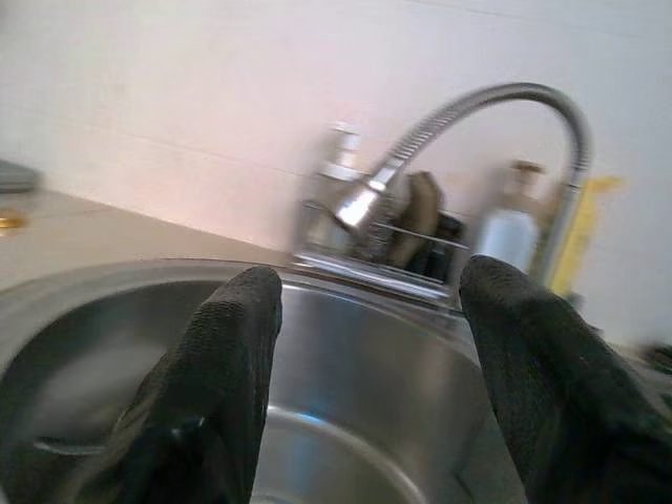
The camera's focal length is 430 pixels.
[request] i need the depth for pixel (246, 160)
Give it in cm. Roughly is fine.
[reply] Approximately 58 cm.
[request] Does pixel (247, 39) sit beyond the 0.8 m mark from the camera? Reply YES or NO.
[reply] NO.
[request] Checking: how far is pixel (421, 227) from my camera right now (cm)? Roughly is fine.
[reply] Approximately 48 cm.
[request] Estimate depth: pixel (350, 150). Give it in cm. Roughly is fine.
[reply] Approximately 54 cm.
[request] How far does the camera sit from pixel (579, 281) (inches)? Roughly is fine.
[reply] Approximately 20 in.
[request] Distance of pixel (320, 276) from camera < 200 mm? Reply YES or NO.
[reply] NO.
